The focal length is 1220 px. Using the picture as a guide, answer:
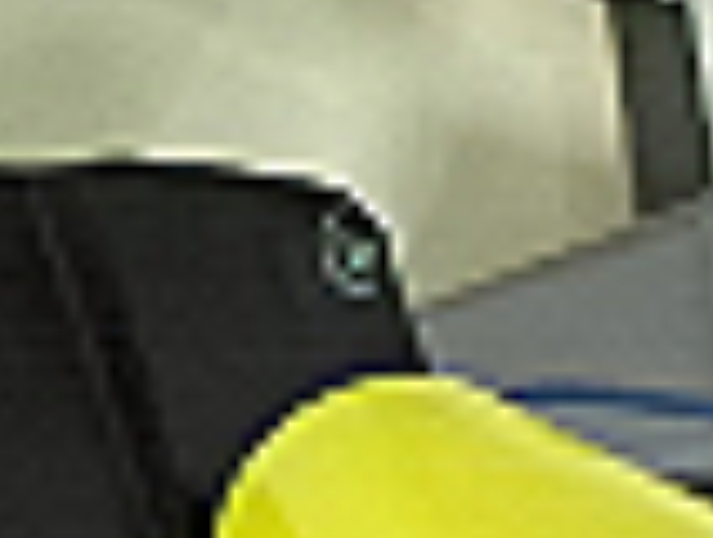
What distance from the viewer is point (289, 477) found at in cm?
19.6

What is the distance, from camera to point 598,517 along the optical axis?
163mm

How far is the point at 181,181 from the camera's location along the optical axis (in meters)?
0.698

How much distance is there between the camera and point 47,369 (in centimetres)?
61.2

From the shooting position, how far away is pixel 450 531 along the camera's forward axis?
6.58 inches

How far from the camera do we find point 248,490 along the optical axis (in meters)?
0.199

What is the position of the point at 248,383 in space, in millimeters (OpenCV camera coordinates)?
(-59, 62, 666)

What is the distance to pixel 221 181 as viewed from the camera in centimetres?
72.3

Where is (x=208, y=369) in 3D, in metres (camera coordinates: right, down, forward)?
(-0.079, 0.054, 0.647)

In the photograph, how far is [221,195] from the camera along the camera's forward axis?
0.716 metres

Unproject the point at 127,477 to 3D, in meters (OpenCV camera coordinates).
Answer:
(-0.114, 0.105, 0.603)

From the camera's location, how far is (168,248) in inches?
26.17
